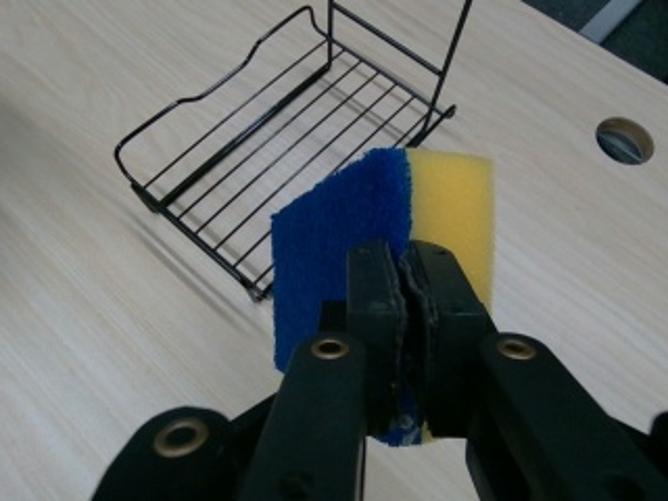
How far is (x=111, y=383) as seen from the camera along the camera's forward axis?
0.294m

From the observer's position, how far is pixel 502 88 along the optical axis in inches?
15.34

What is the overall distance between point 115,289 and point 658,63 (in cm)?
156.8

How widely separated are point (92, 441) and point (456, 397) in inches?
10.94

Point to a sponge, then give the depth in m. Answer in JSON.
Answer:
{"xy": [374, 232], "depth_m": 0.120}

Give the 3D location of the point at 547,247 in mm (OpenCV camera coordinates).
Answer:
(159, -2, 329)

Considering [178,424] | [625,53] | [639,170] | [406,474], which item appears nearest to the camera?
[178,424]

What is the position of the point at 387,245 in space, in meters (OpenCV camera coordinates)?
(0.013, -0.001, 0.108)

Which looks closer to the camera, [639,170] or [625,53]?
[639,170]

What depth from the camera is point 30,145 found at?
370mm

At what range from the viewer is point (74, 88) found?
1.290 ft

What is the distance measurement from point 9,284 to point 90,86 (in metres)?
0.179

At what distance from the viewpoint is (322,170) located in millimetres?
357

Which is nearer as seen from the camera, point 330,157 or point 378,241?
point 378,241

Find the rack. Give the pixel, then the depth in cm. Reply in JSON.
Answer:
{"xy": [272, 136], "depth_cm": 37.0}

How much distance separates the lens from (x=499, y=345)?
70 mm

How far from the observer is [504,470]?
6.5 cm

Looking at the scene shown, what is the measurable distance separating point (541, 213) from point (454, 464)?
193 millimetres

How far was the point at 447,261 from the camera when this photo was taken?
3.67 inches
